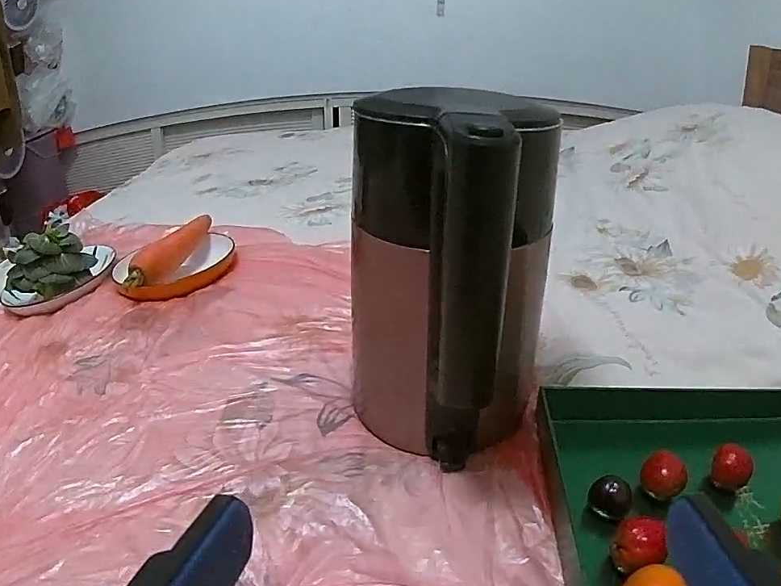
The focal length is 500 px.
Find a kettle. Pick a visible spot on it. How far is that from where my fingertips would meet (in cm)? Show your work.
Where the fingertips would meet: at (464, 489), depth ≈ 12.9 cm
Kettle: at (453, 169), depth ≈ 19.9 cm
Ahead = object depth − fingertip depth = 19.9 − 12.9 = 7.0 cm
Right of the fingertips ≈ -0.4 cm
Down from the fingertips ≈ -11.3 cm
Distance = √(ahead² + right² + down²) = √(7.0² + (-0.4)² + (-11.3)²) = 13.3 cm
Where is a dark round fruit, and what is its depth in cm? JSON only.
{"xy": [610, 494], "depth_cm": 28.4}
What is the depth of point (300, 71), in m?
1.711
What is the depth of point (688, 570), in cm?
9.3
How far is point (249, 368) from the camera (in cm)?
39.9
